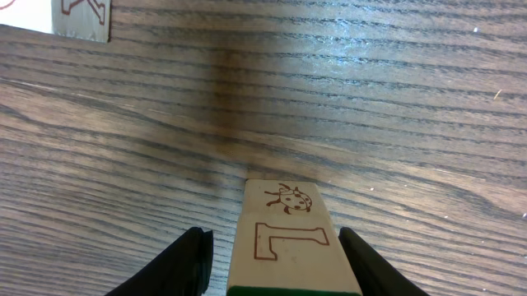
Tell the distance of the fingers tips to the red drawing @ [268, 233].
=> approximately 0.8 inches
